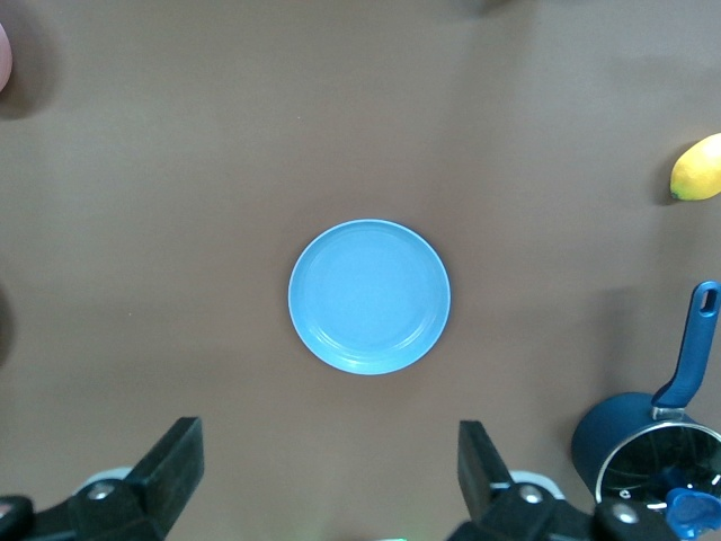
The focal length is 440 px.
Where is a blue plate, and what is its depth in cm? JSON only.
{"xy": [371, 295], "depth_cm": 55.4}
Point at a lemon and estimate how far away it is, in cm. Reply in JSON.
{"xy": [699, 168], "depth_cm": 48.2}
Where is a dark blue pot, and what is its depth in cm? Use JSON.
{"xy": [648, 445], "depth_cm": 51.4}
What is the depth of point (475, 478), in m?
0.125
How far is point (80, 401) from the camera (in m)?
0.601
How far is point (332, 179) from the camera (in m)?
0.528
